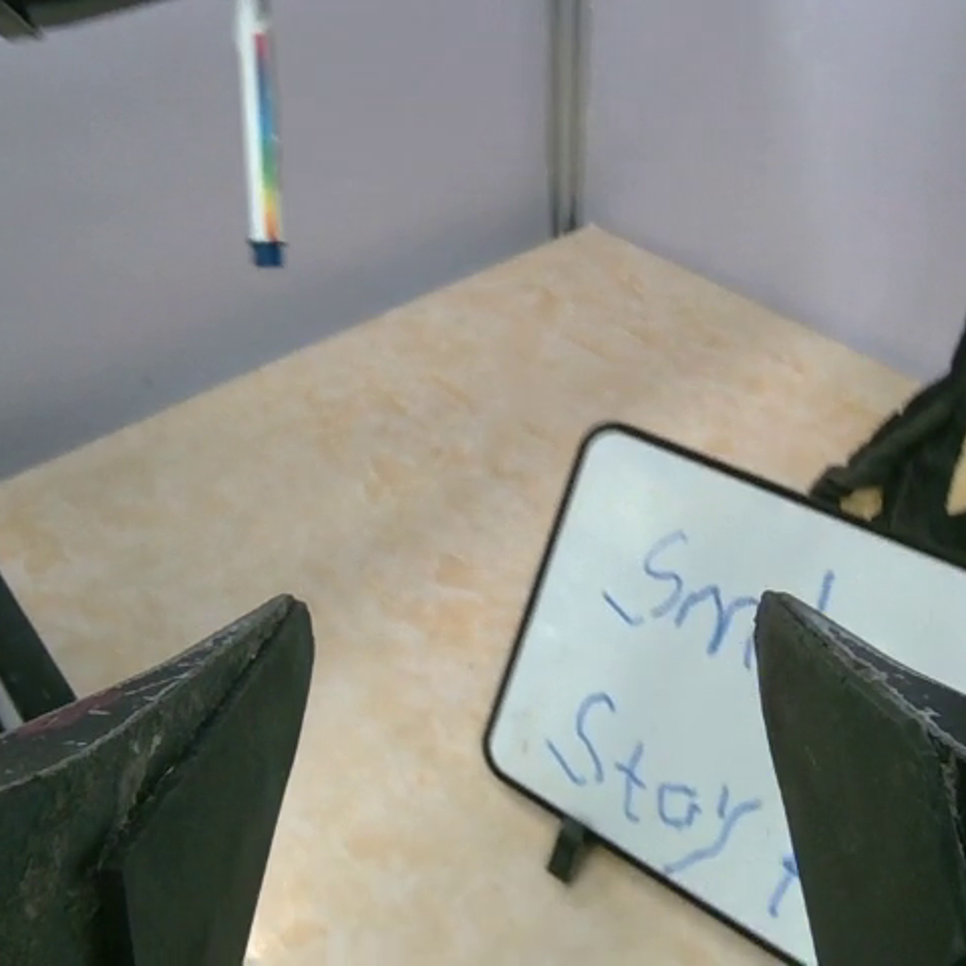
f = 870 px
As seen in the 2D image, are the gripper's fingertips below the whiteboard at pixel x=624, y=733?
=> no
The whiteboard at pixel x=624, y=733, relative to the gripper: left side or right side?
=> right
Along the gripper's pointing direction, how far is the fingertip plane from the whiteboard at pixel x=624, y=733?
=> 11.2 cm
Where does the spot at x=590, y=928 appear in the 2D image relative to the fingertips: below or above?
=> below
